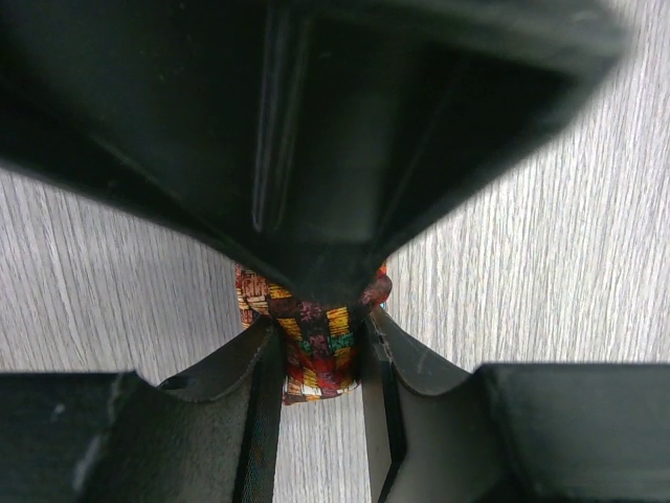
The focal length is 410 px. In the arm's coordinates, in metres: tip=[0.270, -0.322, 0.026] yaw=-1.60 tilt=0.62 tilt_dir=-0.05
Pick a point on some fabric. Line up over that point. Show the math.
Fabric: at (319, 332)
Spot straight below the gripper: (326, 304)
Error right in the picture: about -0.002 m
Error up in the picture: about 0.006 m (measured in the arm's xy plane; from this camera angle, the point appears below the landing spot)
Picture right, in the arm's axes = (cos(yaw), sin(yaw)) = (cos(-1.60), sin(-1.60)) = (-0.029, -1.000)
Picture up, in the arm's axes = (-sin(yaw), cos(yaw)) = (1.000, -0.029)
Move = error right * picture right + error up * picture up = -0.002 * (-0.029, -1.000) + 0.006 * (1.000, -0.029) = (0.006, 0.002) m
Goal = tip + move = (0.270, -0.322) + (0.006, 0.002) = (0.276, -0.320) m
Length of the move = sqrt(0.006^2 + 0.002^2) = 0.006 m
Lined up already (within 0.02 m)? 0.006 < 0.02, so yes
